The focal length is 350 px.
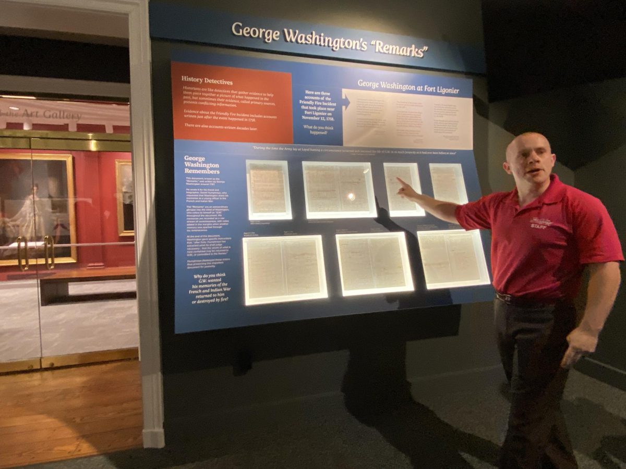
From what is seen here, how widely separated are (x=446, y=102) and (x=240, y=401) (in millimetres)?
2363

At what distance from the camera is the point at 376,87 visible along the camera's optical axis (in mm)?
2215

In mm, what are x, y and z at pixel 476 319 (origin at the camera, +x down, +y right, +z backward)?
(639, 1226, -2617)

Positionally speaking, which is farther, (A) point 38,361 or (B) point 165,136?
(A) point 38,361

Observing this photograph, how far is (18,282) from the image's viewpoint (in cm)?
440

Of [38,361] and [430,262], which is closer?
[430,262]

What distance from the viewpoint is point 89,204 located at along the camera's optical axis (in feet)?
13.4

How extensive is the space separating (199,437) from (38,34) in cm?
317

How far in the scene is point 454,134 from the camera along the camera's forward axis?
2385mm

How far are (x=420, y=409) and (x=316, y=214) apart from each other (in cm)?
151

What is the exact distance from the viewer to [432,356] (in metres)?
2.52

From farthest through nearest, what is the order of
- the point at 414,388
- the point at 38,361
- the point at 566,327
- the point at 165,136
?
the point at 38,361 > the point at 414,388 > the point at 165,136 > the point at 566,327

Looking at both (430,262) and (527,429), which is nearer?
(527,429)

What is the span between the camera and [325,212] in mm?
2072

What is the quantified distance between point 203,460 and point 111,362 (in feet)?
6.76

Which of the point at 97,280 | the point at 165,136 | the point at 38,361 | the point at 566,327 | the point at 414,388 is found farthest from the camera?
the point at 97,280

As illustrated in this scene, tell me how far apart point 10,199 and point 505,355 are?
15.8ft

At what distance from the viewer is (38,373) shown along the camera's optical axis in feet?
10.7

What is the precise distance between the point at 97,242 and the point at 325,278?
3433 mm

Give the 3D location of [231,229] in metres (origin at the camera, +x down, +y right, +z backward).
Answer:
(-0.03, -0.45, -1.91)

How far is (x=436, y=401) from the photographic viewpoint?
2449 mm

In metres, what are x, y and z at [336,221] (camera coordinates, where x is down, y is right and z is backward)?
(-0.08, 0.14, -2.09)

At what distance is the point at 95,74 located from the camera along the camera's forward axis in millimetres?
2904
